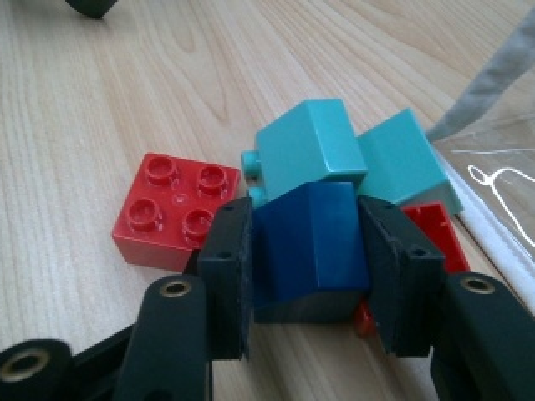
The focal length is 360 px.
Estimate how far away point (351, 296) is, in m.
0.08
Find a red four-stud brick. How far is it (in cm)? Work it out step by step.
Pixel: (174, 208)
Edge pixels: (150, 264), (195, 163)
Size in the image = √((195 - 150)² + (264 - 163)²) = 111 px
True size ≈ 3.4 cm
Distance from the camera = focal length · true size / size in the image = 360 · 3.4 / 111 = 11.0 cm
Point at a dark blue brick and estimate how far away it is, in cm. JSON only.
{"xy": [306, 243], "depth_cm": 8.4}
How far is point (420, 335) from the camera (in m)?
0.07
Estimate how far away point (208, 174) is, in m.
0.12
